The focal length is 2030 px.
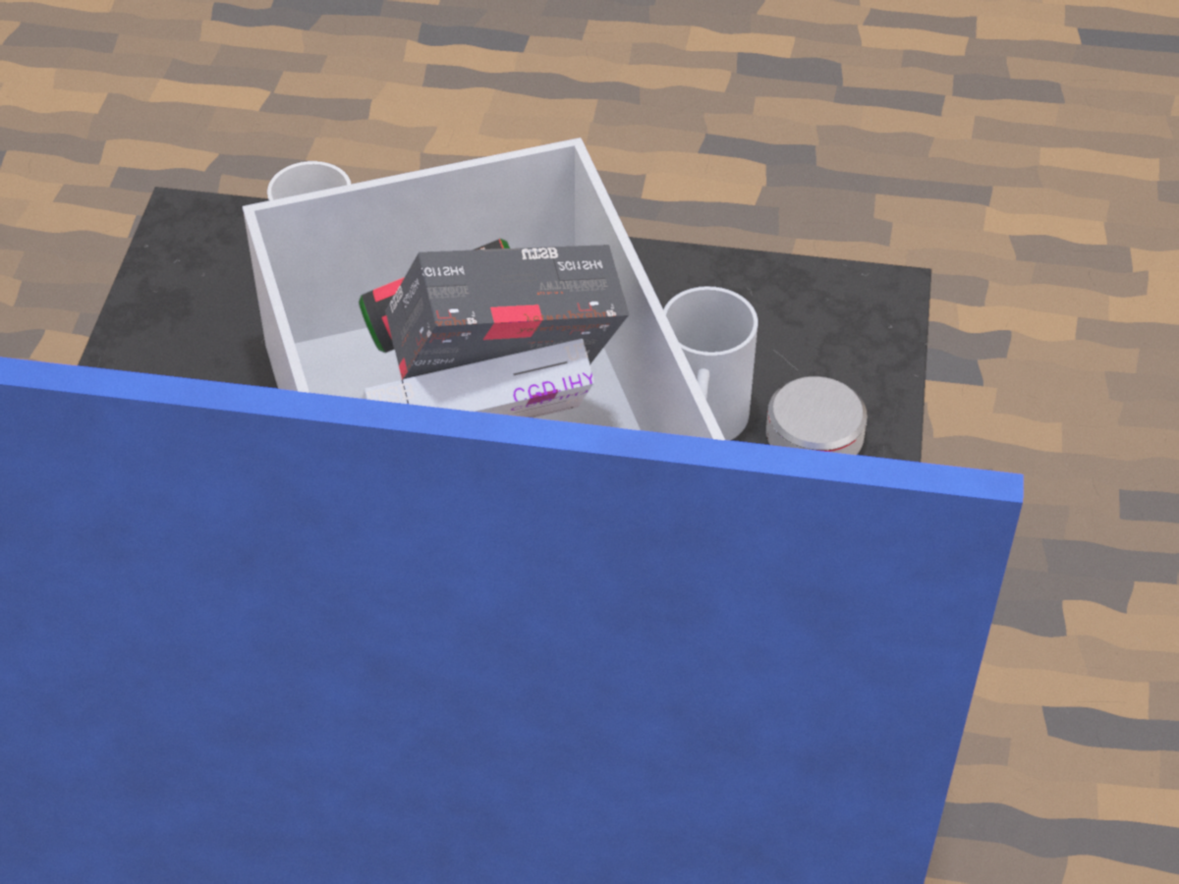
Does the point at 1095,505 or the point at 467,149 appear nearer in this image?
the point at 1095,505

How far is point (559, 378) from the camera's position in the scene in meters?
1.626

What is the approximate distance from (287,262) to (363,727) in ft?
1.821

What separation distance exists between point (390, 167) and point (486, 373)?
1428mm

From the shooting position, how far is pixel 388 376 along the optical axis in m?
1.816

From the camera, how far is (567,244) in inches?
73.07

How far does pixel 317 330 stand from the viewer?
1.839 m

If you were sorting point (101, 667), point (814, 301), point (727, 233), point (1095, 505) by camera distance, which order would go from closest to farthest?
point (101, 667)
point (814, 301)
point (1095, 505)
point (727, 233)

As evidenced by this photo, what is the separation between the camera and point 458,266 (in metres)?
1.578

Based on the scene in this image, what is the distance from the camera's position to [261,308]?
1.781m

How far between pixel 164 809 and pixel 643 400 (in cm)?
53.7

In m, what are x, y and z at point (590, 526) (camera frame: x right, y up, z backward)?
(0.001, -0.048, -1.153)

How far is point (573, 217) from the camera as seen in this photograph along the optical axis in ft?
6.016

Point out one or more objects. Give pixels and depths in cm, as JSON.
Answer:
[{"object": "can", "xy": [816, 416], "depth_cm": 174.3}, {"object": "mug", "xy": [715, 332], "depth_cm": 176.9}]

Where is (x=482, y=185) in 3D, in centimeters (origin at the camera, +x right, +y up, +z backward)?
(-9.3, 22.5, -177.1)

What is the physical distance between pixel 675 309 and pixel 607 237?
0.085 metres

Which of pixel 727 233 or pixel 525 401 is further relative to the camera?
pixel 727 233

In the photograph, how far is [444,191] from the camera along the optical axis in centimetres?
176.3
